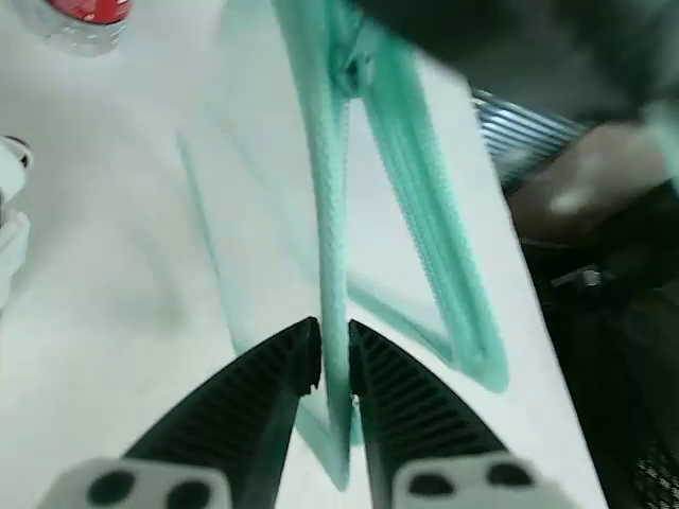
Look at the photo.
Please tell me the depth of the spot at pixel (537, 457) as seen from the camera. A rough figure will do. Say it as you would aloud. Seventeen inches
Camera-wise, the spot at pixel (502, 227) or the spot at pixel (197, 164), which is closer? The spot at pixel (197, 164)
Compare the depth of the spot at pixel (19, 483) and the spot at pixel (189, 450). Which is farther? The spot at pixel (19, 483)
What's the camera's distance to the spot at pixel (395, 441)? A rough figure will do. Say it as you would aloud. Three inches
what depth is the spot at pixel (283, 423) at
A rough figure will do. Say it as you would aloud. Four inches
